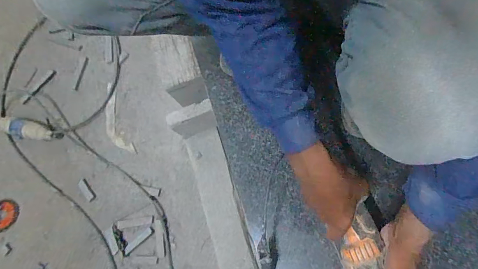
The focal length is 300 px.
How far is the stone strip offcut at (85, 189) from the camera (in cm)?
77.2
